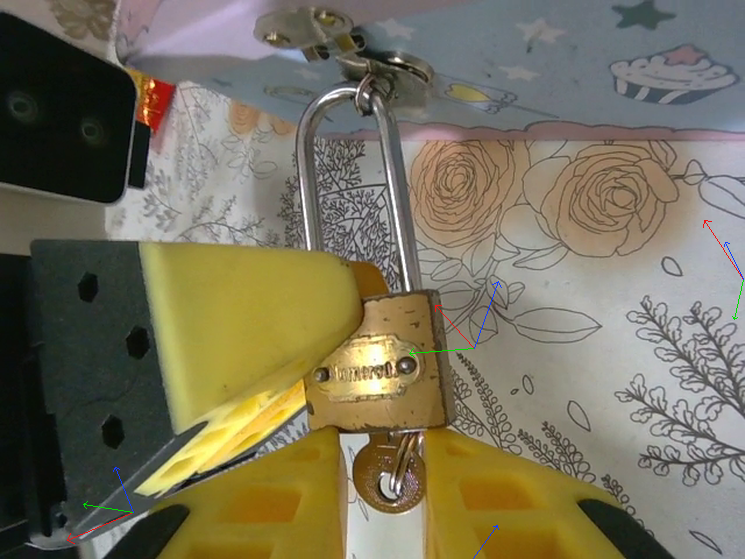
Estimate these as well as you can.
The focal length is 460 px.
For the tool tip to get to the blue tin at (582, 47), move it 3.1 cm right, 7.5 cm up and 1.0 cm forward.
